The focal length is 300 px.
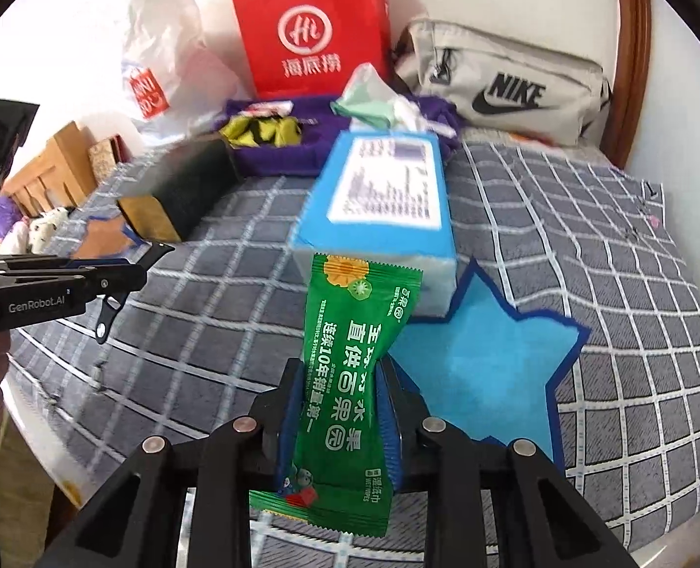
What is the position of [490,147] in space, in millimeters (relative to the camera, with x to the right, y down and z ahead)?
(184, -179, 338)

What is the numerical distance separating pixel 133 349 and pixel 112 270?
0.072 meters

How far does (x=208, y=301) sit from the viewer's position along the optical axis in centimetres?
21.2

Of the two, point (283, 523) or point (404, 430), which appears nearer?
point (404, 430)

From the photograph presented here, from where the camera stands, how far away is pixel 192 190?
0.259 metres

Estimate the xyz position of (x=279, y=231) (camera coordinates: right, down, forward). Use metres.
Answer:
(-0.060, -0.045, 0.254)

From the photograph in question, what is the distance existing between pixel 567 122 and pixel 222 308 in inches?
20.87

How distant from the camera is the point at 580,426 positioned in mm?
124

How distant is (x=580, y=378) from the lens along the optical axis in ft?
0.462

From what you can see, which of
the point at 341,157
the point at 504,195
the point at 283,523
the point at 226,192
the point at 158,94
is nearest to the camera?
the point at 283,523

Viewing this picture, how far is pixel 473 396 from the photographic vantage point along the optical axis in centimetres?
14.8

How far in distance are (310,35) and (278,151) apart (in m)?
0.248

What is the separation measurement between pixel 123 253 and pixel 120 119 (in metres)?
0.685

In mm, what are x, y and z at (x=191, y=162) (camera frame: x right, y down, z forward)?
(-154, -121, 251)

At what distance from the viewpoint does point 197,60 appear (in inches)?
13.78

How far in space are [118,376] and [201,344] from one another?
79 millimetres

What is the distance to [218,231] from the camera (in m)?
0.265

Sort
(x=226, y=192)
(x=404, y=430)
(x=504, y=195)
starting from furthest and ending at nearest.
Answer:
(x=226, y=192) > (x=504, y=195) > (x=404, y=430)

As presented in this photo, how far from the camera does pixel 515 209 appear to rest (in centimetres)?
24.7

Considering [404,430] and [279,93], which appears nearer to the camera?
[404,430]

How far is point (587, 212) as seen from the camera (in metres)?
0.251

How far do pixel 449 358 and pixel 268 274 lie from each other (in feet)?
0.462
